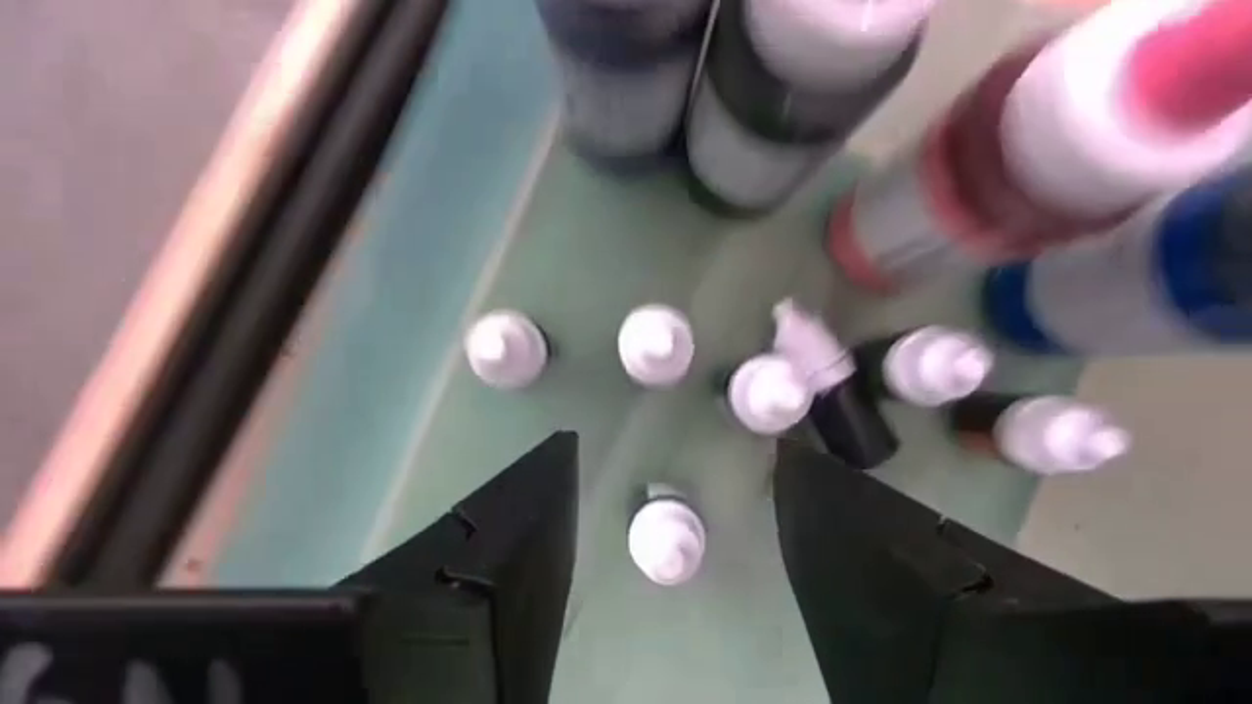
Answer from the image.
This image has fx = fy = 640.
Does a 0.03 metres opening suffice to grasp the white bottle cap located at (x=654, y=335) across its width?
yes
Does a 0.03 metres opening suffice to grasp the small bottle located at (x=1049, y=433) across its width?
yes
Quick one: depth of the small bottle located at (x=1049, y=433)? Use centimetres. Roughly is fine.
approx. 14 centimetres
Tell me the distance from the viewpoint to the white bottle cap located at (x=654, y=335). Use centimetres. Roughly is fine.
approx. 14 centimetres
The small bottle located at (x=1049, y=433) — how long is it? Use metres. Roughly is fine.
approx. 0.05 metres
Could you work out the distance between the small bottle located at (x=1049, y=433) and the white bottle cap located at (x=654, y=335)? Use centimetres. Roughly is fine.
approx. 9 centimetres
